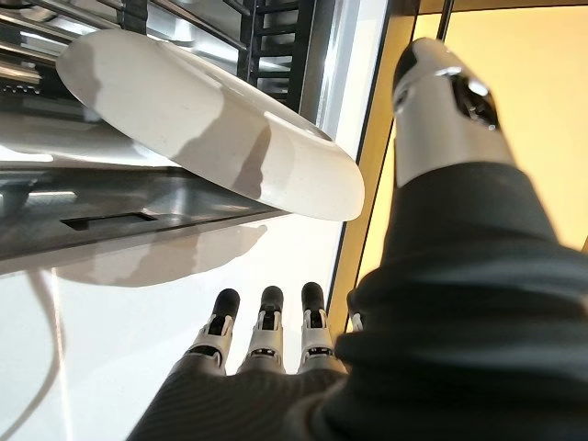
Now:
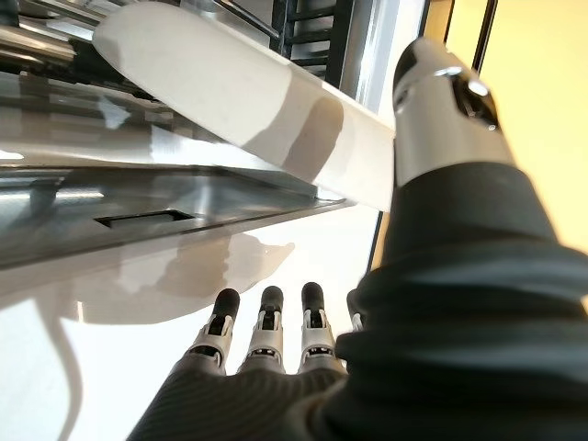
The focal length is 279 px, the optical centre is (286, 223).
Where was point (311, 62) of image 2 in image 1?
[277, 74]
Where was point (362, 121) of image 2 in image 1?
[296, 139]
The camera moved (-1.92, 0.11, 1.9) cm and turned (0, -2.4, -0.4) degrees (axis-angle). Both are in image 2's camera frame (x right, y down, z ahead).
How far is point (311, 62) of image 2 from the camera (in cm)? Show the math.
Same point in image 1: (277, 74)
Lens distortion: small
Corrected for the turn = (277, 74) rotated by (0, 2.4, 0.4) degrees = (290, 74)
Shift in x = 290 - 311 = -21 px
Pixels from centre = 290 - 286 = 4 px
Depth = (focal length * move right - pixels from centre * move ahead) / shift = (279 * (-1.92) - 4 * 1.9) / (-21) = (-535.68 - 7.6) / (-21) = -543.28 / (-21) = 25.9 cm
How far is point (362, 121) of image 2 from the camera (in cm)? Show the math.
Same point in image 1: (296, 139)
Lens distortion: small
Corrected for the turn = (296, 139) rotated by (0, 2.4, 0.4) degrees = (308, 139)
Shift in x = 308 - 362 = -54 px
Pixels from centre = 308 - 286 = 22 px
Depth = (focal length * move right - pixels from centre * move ahead) / shift = (279 * (-1.92) - 22 * 1.9) / (-54) = (-535.68 - 41.8) / (-54) = -577.48 / (-54) = 10.7 cm
